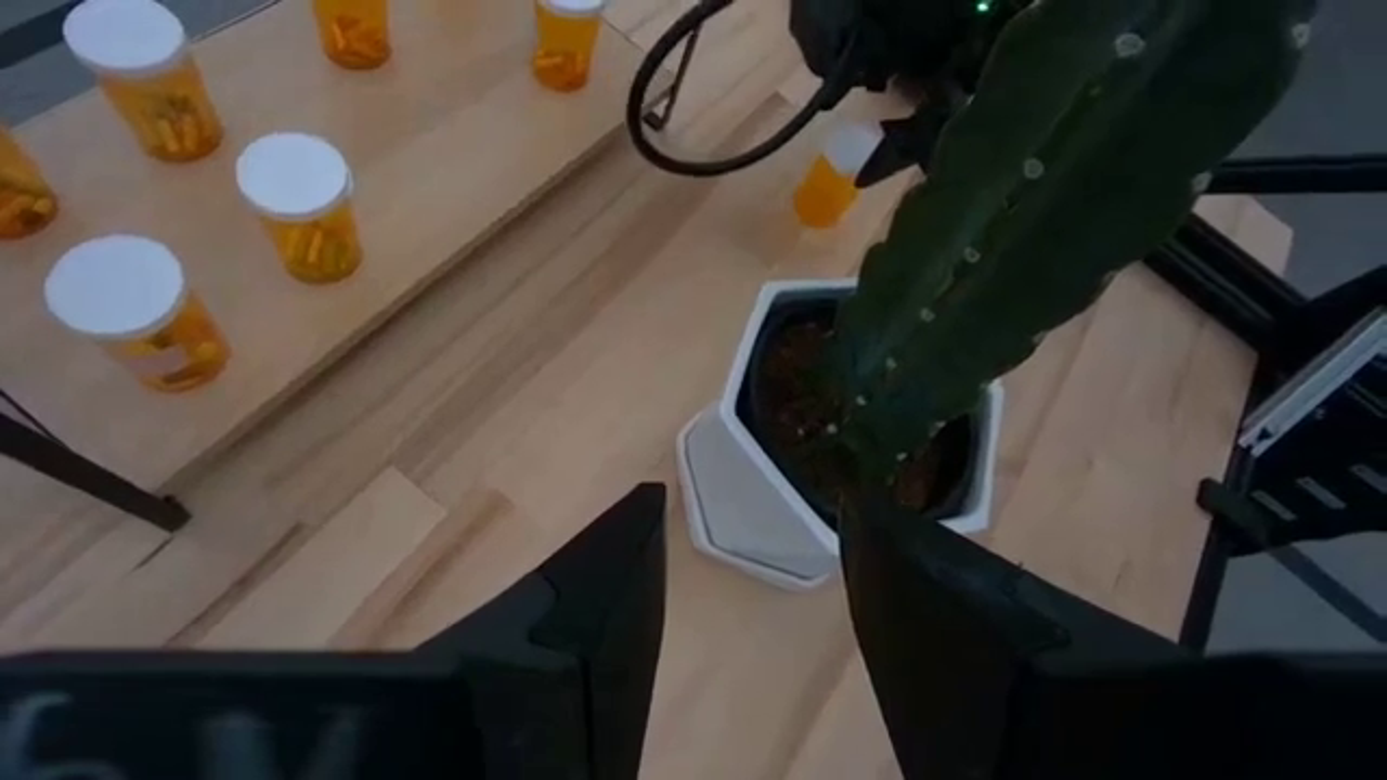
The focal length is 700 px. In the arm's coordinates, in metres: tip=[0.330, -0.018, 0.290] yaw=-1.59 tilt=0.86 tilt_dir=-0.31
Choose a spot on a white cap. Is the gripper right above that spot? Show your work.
White cap: pixel (113, 289)
Going straight down, the gripper lands at: (544, 676)
Gap right in the image: about -0.192 m
Gap up in the image: about 0.127 m
Image right, in the arm's axes = (cos(yaw), sin(yaw)) = (cos(-1.59), sin(-1.59)) = (-0.019, -1.000)
Image up, in the arm's axes = (-sin(yaw), cos(yaw)) = (1.000, -0.019)
Move = gap right * image right + gap up * image up = -0.192 * (-0.019, -1.000) + 0.127 * (1.000, -0.019) = (0.131, 0.190) m
New position = tip + move = (0.330, -0.018) + (0.131, 0.190) = (0.461, 0.172) m
Distance to move = sqrt(0.131^2 + 0.190^2) = 0.231 m
Lined up (within 0.02 m)? 0.231 >= 0.02, so no
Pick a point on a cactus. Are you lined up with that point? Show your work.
Cactus: pixel (1130, 85)
Going straight down, the gripper lands at: (544, 676)
Gap right in the image: about 0.081 m
Gap up in the image: about 0.098 m
Image right, in the arm's axes = (cos(yaw), sin(yaw)) = (cos(-1.59), sin(-1.59)) = (-0.019, -1.000)
Image up, in the arm's axes = (-sin(yaw), cos(yaw)) = (1.000, -0.019)
Move = gap right * image right + gap up * image up = 0.081 * (-0.019, -1.000) + 0.098 * (1.000, -0.019) = (0.096, -0.083) m
New position = tip + move = (0.330, -0.018) + (0.096, -0.083) = (0.426, -0.101) m
Distance to move = sqrt(0.096^2 + (-0.083)^2) = 0.127 m
Lined up (within 0.02 m)? 0.127 >= 0.02, so no
